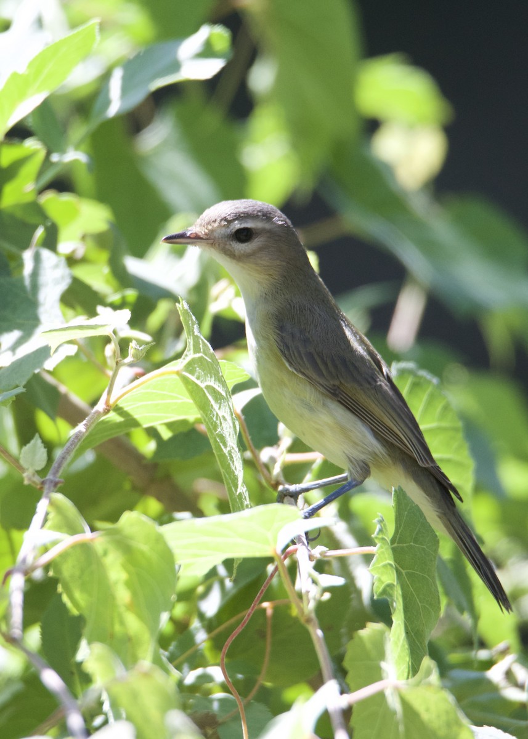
length of the green leaf at (213,406): 5 cm
the green leaf at (213,406) or the brown branch at (125,456) in front: the green leaf
3D distance between the brown branch at (125,456) and the green leaf at (213,406): 5 cm
